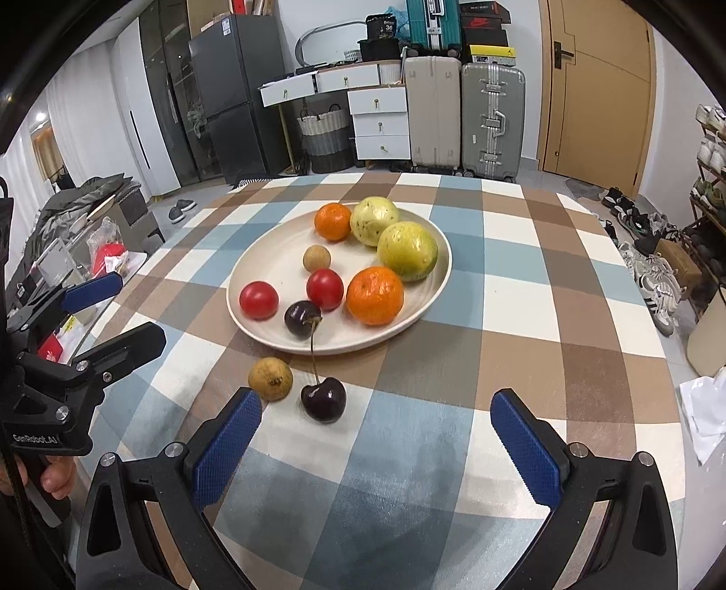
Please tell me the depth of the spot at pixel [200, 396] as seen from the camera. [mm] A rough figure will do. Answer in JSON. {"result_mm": 197}
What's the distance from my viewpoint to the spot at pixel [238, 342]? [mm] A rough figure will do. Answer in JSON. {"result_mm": 234}
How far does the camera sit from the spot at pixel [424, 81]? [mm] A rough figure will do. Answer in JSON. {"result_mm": 1194}
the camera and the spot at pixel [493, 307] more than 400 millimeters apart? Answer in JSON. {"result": false}
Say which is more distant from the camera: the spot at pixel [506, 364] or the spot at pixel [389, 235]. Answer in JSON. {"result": "spot at pixel [389, 235]"}
